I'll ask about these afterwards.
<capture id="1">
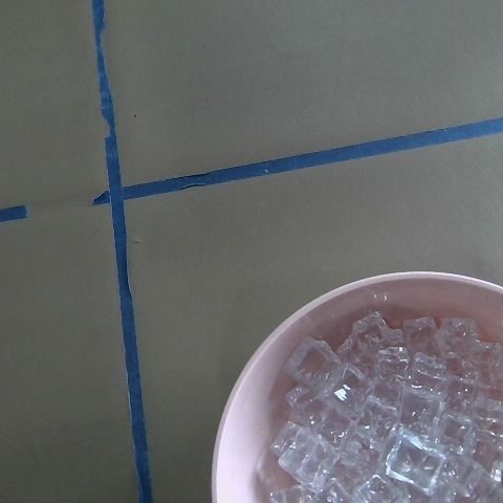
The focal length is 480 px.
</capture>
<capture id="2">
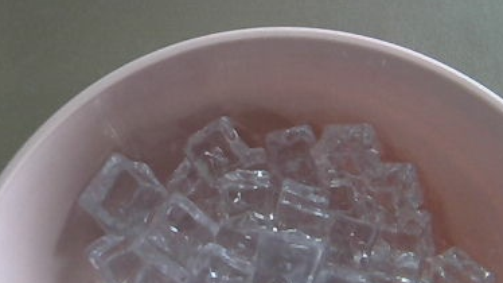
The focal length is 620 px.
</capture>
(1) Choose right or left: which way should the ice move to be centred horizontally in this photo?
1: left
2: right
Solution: 2
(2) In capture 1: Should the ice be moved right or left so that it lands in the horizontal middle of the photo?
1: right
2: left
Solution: 2
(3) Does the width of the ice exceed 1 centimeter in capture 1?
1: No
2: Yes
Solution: 2
